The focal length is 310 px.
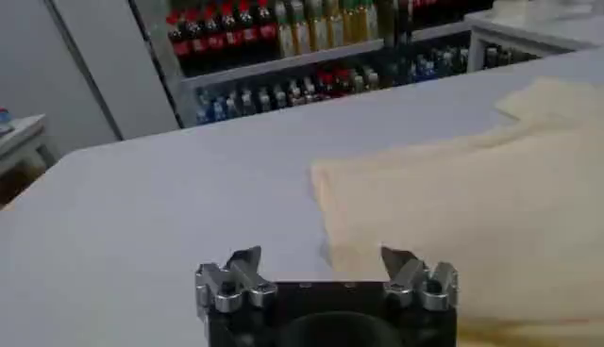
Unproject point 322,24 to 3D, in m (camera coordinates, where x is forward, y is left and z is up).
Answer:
(1.281, -0.079, 0.634)

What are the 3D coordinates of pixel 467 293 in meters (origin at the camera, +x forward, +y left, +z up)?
(0.260, -0.138, -0.098)

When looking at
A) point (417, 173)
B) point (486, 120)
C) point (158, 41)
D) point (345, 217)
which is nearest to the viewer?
point (345, 217)

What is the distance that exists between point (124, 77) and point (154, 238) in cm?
184.1

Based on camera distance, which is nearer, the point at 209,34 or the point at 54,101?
the point at 209,34

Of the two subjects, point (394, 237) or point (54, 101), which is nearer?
point (394, 237)

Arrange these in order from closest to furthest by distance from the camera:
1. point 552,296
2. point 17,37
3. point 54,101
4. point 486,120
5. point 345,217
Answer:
point 552,296, point 345,217, point 486,120, point 17,37, point 54,101

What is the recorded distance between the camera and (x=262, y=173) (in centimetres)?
47.3

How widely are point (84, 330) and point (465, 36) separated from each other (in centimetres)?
175.1

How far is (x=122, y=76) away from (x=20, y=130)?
1.104 meters

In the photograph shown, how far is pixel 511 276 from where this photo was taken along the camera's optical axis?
26.7cm

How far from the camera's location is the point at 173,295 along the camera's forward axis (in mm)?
308

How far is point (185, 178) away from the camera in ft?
1.632

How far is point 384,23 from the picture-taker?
1.284 metres

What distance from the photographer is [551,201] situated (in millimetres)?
330

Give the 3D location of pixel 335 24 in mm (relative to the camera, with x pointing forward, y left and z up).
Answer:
(1285, -134, 637)

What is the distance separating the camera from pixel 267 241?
34.9 centimetres

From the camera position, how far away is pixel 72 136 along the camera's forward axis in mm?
2003

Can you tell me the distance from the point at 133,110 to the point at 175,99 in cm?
86.8

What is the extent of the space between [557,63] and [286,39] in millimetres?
950

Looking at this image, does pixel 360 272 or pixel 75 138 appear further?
pixel 75 138

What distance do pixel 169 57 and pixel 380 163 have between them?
116.2cm

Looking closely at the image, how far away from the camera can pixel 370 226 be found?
341 millimetres
